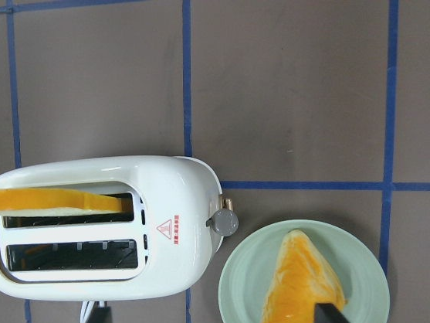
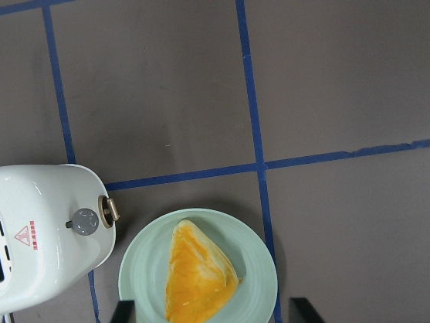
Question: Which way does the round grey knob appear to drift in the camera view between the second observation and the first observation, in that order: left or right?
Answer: right

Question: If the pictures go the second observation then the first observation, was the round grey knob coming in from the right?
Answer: no

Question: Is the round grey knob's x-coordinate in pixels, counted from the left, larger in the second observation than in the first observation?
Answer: no

